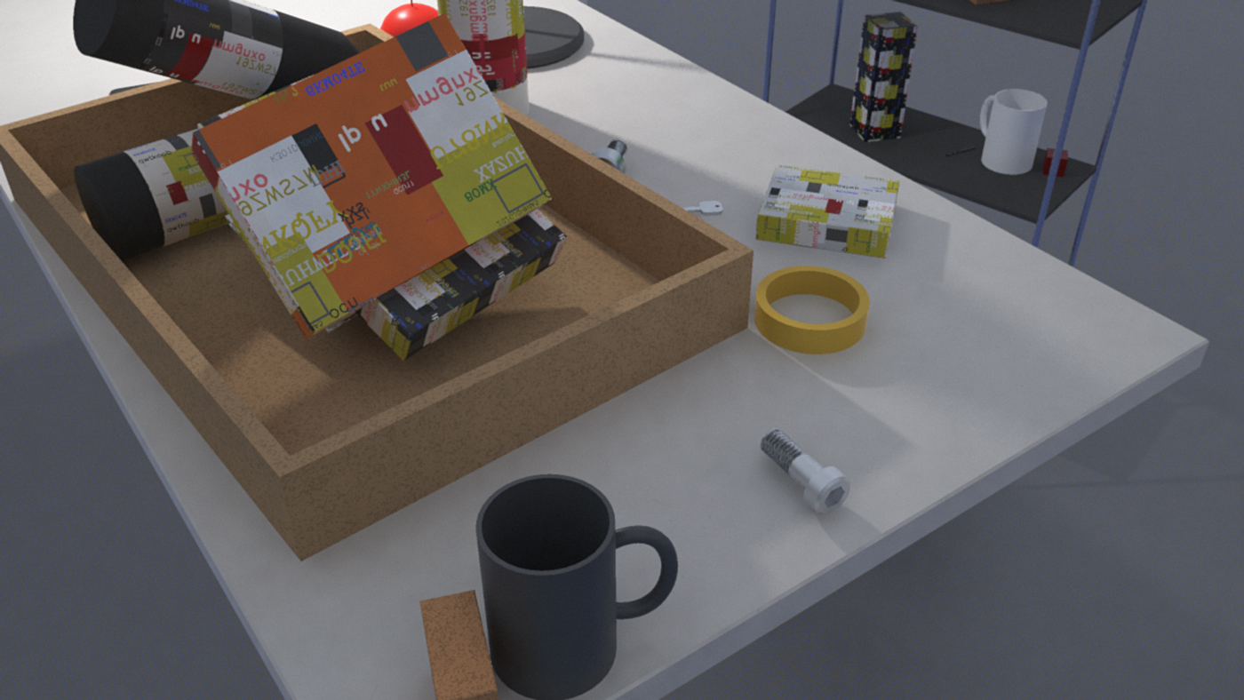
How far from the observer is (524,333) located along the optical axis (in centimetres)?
93.7

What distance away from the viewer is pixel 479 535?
0.620m

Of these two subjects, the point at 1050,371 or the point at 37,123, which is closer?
the point at 1050,371

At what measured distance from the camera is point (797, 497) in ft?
2.599

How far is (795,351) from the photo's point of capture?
0.921 meters

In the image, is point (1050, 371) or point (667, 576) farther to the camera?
point (1050, 371)

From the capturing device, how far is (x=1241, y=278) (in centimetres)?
268.5

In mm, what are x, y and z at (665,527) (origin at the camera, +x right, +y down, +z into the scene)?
(29, 118, 770)

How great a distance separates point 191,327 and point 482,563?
1.465ft

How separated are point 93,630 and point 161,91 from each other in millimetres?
1106

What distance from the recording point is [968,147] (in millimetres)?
1977

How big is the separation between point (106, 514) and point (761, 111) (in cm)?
147.7

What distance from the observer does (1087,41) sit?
1.604m

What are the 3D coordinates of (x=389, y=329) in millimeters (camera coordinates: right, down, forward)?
(-174, -16, 867)

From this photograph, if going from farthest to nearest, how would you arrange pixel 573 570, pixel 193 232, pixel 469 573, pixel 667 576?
1. pixel 193 232
2. pixel 469 573
3. pixel 667 576
4. pixel 573 570

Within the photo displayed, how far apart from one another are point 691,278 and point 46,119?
652 millimetres

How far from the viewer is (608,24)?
146.1 centimetres
